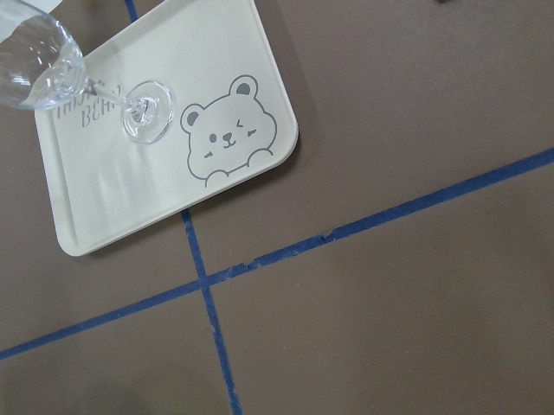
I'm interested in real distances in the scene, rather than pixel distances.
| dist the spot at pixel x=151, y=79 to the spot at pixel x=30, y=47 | 15.2 centimeters |
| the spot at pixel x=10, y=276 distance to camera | 50.5 centimeters |
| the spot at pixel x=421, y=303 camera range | 31.3 centimeters |
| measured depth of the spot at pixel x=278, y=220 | 36.8 centimeters |
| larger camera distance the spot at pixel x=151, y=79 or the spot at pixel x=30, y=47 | the spot at pixel x=151, y=79 |
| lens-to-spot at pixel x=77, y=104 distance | 48.5 centimeters |
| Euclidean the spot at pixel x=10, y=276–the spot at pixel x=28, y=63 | 32.1 centimeters |
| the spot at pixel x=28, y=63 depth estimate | 30.0 centimeters |
